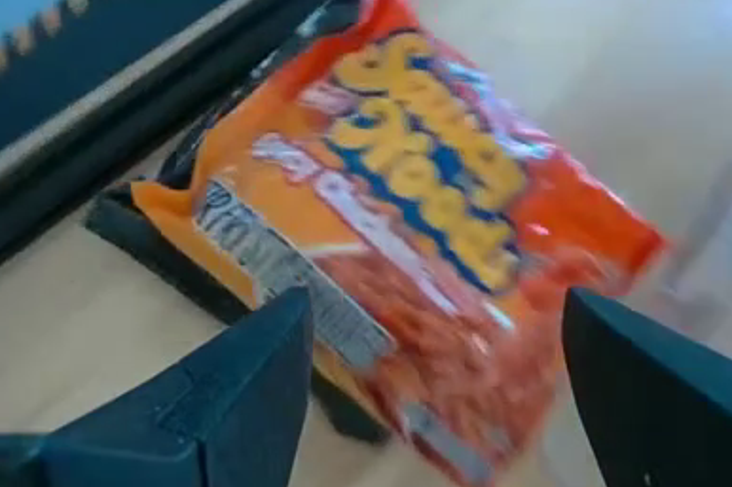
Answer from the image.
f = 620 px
How far is the packet at (384, 194) in front of your fingers, counting only the direction they point?
0.072 metres

